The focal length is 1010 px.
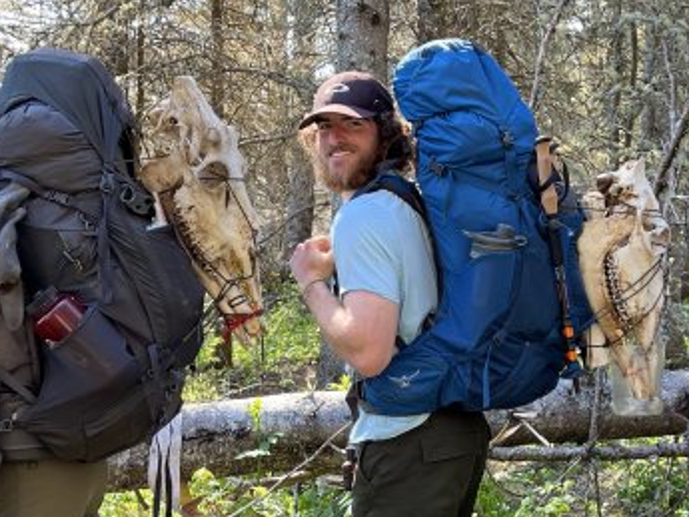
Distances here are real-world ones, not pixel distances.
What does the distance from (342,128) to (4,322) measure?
106 centimetres

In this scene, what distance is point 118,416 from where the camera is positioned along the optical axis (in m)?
2.58

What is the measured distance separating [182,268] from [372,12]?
5.20 m

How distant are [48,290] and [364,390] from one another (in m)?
0.89

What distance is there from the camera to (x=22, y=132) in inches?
101

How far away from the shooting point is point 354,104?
2845mm

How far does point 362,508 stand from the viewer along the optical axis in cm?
281

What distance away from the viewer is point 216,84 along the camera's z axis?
1015cm

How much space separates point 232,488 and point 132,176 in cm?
249

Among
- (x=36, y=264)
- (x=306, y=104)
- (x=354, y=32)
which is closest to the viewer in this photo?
(x=36, y=264)

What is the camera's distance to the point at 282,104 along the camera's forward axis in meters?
10.2

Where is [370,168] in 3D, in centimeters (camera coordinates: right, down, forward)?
(8, -26, 295)

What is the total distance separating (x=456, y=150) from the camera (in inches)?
107

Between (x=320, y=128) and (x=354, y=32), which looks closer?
(x=320, y=128)

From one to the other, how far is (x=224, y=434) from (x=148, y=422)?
2375mm

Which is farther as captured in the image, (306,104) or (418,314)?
(306,104)

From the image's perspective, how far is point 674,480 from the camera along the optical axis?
6.04 m

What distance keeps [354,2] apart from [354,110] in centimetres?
491

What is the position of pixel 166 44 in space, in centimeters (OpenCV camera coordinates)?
(-175, -211, 998)

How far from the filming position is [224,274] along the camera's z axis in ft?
9.47

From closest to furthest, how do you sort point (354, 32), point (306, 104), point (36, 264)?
point (36, 264)
point (354, 32)
point (306, 104)

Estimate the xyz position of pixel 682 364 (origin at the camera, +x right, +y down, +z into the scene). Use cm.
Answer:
(251, 79, 738)

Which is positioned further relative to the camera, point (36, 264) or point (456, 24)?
point (456, 24)
